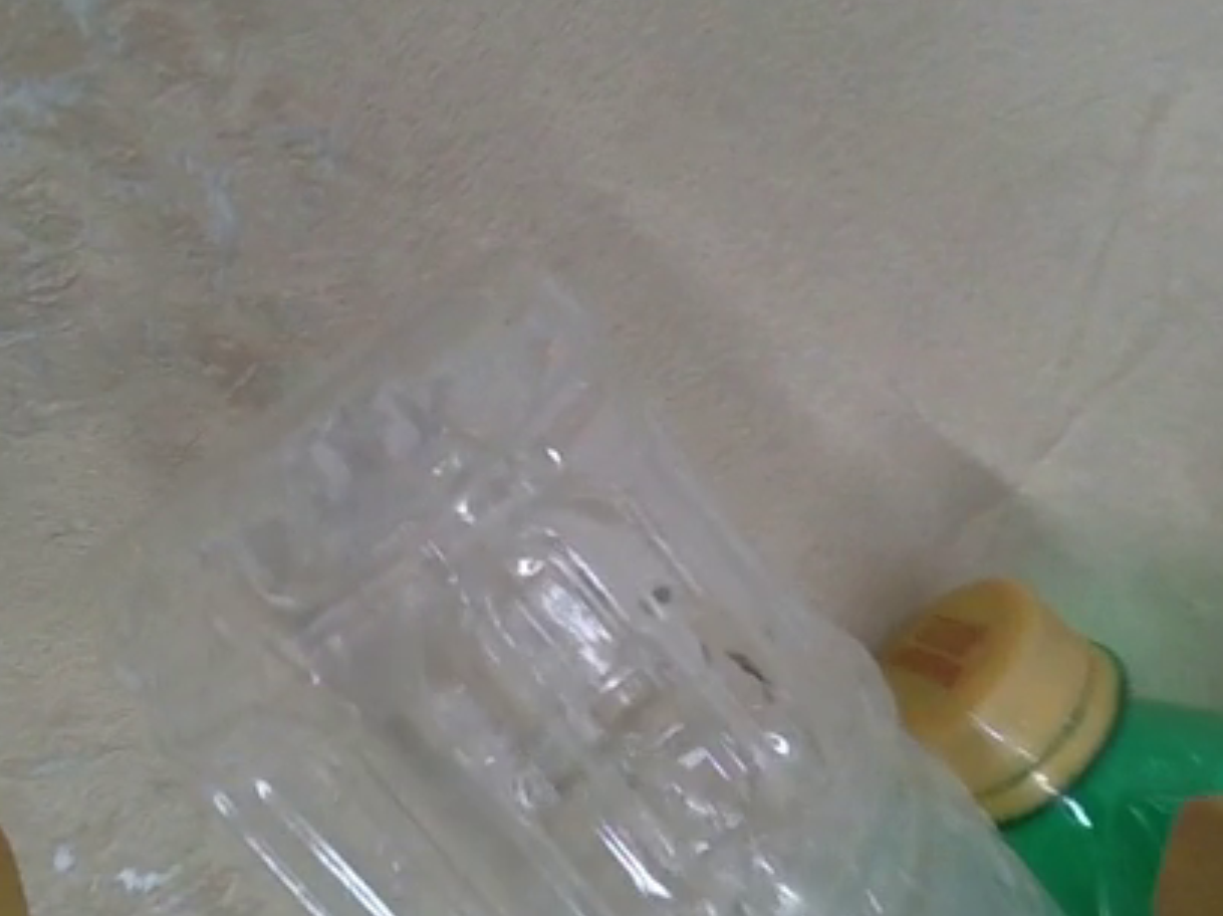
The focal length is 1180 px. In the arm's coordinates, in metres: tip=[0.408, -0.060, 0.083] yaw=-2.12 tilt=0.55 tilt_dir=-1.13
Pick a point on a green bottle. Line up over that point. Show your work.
Green bottle: at (1085, 769)
Going straight down, the gripper lands at: (548, 828)
Error right in the image ≈ 0.082 m
Error up in the image ≈ -0.009 m, ignoring height (the point only appears above the landing spot because of the viewpoint)
Image right, in the arm's axes = (cos(yaw), sin(yaw)) = (cos(-2.12), sin(-2.12)) = (-0.522, -0.853)
Image up, in the arm's axes = (-sin(yaw), cos(yaw)) = (0.853, -0.522)
Move = error right · image right + error up · image up = 0.082 · (-0.522, -0.853) + (-0.009) · (0.853, -0.522) = (-0.050, -0.065) m
Target = tip + move = (0.408, -0.060) + (-0.050, -0.065) = (0.358, -0.125) m
Length of the move = √((-0.050)² + (-0.065)²) = 0.082 m
Lined up to begin with (within 0.02 m)? 0.082 ≥ 0.02, so no
